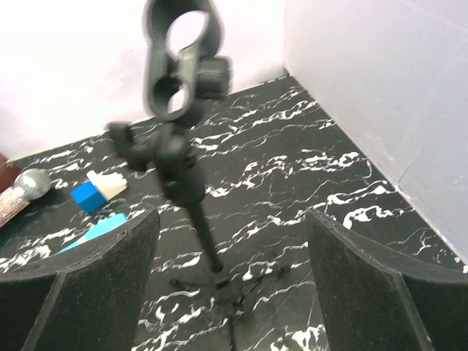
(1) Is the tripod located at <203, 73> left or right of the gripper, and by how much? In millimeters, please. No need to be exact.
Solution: 11 mm left
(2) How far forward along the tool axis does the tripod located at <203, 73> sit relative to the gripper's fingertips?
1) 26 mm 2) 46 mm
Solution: 1)
